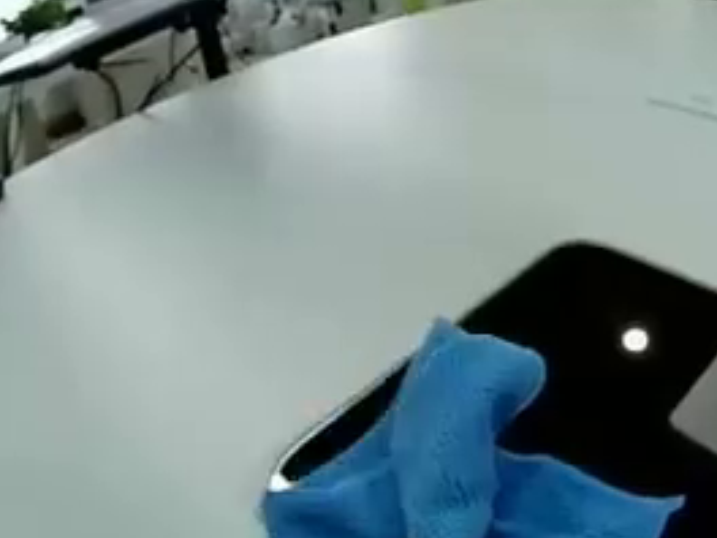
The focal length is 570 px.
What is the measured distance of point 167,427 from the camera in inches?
7.44

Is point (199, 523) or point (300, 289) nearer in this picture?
point (199, 523)

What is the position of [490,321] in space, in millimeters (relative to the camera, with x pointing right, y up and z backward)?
(45, -18, -194)

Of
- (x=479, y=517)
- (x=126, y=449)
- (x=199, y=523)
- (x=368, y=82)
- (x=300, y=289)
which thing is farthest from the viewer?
(x=368, y=82)

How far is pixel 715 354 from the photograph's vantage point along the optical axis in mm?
158

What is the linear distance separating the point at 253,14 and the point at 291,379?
4.708 metres

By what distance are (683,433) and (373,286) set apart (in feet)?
0.439

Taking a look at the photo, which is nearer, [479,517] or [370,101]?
[479,517]

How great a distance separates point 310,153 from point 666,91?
270 millimetres

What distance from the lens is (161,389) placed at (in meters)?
0.207

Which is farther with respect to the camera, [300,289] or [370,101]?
[370,101]

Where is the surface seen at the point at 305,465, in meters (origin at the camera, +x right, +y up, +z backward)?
(-0.016, -0.056, -0.158)

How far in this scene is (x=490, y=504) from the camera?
110 mm

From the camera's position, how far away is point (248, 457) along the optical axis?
0.172 m

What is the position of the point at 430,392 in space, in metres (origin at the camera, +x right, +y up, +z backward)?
(0.017, -0.029, -0.133)

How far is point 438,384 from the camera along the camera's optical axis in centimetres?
13.4

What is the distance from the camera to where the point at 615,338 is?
0.573ft

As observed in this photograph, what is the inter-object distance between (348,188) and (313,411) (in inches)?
6.30

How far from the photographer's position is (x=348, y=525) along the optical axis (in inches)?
5.01

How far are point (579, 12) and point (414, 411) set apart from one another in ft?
2.367

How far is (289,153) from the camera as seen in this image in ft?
1.240

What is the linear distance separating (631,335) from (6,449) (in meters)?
0.242

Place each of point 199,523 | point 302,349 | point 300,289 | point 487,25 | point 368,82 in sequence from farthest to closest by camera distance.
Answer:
point 487,25
point 368,82
point 300,289
point 302,349
point 199,523
